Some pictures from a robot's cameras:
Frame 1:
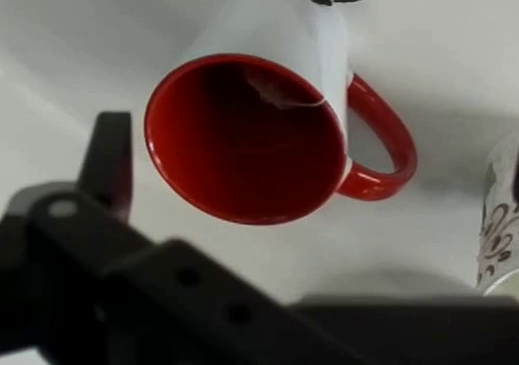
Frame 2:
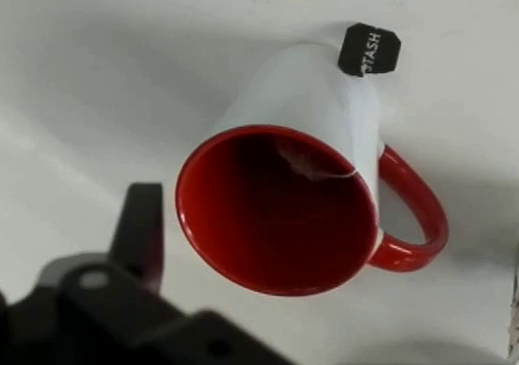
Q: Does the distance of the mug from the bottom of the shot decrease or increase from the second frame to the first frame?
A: Increase
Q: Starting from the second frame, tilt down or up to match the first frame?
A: Down
